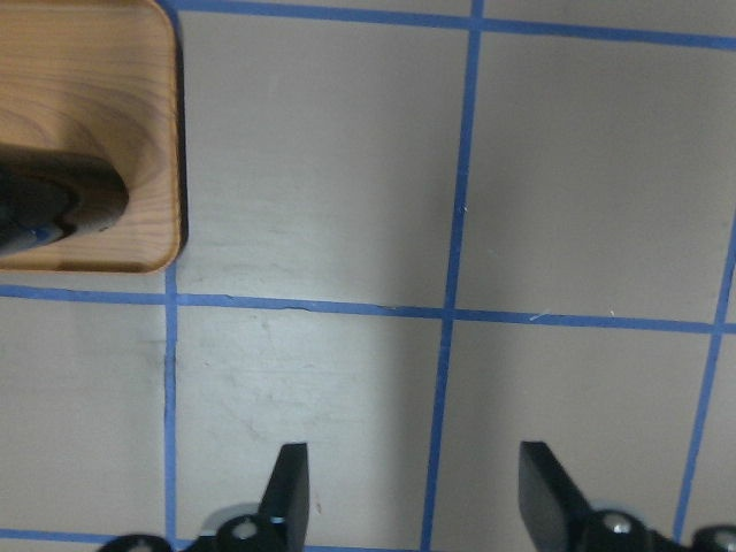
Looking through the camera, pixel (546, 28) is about 16.7 inches away.
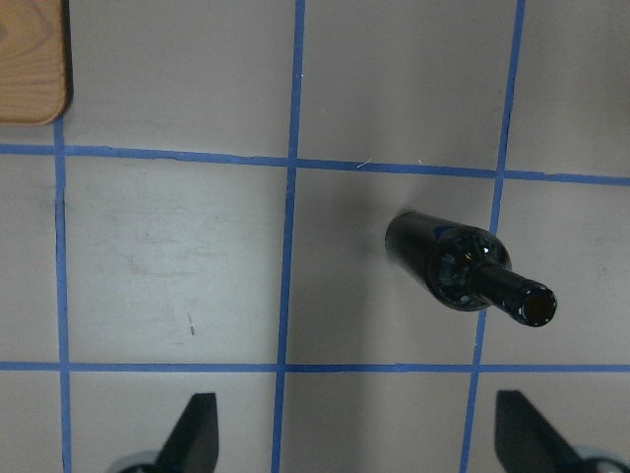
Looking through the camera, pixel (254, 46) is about 18.7 inches away.
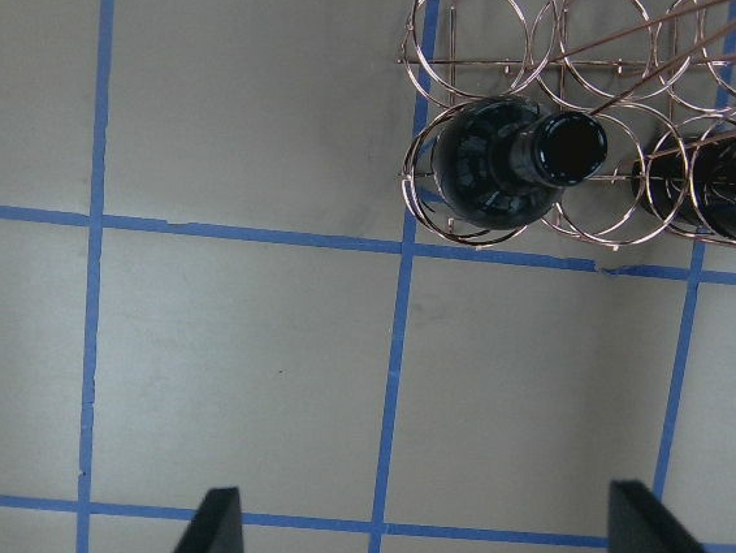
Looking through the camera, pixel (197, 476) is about 19.8 inches away.
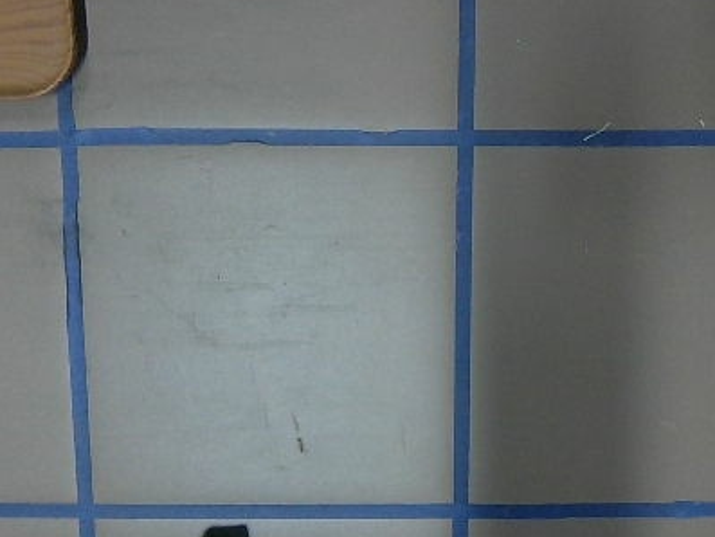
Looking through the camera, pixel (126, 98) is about 20.3 inches away.
